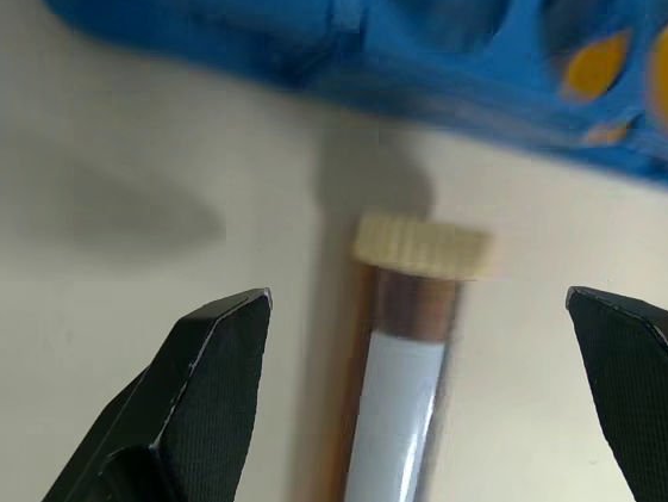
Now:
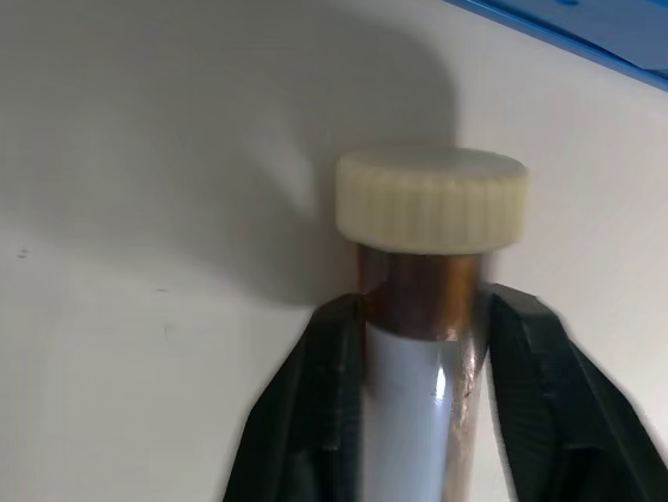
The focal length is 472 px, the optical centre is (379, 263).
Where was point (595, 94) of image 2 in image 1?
[481, 170]
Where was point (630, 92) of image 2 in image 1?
[506, 166]
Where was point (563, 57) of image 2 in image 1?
[452, 147]
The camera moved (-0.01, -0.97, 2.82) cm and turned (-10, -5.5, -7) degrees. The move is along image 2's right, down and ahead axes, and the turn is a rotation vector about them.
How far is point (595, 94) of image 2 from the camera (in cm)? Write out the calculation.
Same point in image 1: (481, 170)
Lens distortion: small
With the camera's turn undone = (481, 170) rotated by (10, 5.5, 7) degrees = (553, 94)
Parallax in x = 553 - 595 = -42 px
Pixels from centre = 553 - 379 = 174 px
Depth = (focal length * move right - pixels from centre * move ahead) / parallax = (472 * (-0.01) - 174 * 2.82) / (-42) = (-4.72 - 490.68) / (-42) = -495.4 / (-42) = 11.8 cm
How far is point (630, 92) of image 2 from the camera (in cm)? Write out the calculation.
Same point in image 1: (506, 166)
Lens distortion: small
With the camera's turn undone = (506, 166) rotated by (10, 5.5, 7) degrees = (581, 92)
Parallax in x = 581 - 630 = -49 px
Pixels from centre = 581 - 379 = 202 px
Depth = (focal length * move right - pixels from centre * move ahead) / parallax = (472 * (-0.01) - 202 * 2.82) / (-49) = (-4.72 - 569.64) / (-49) = -574.36 / (-49) = 11.7 cm
